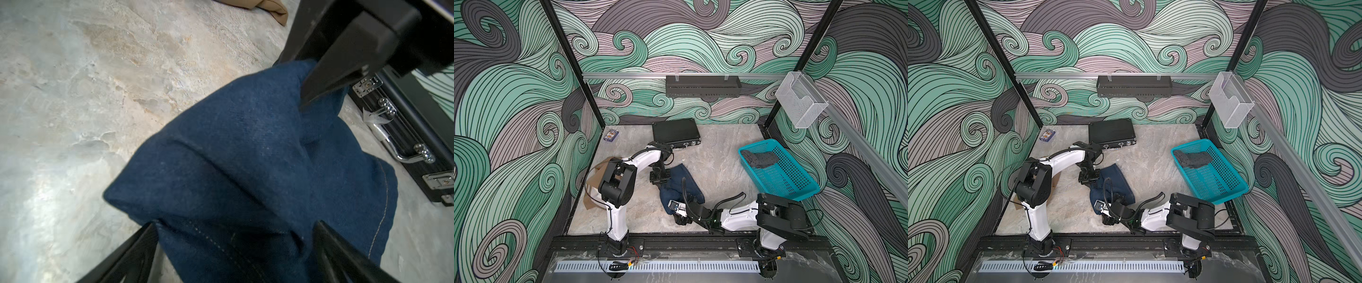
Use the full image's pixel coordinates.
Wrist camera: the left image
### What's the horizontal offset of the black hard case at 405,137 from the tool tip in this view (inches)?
right by 12 inches

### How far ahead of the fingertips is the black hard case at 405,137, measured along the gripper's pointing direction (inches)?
around 8 inches

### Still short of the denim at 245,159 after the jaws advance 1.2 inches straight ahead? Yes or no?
no

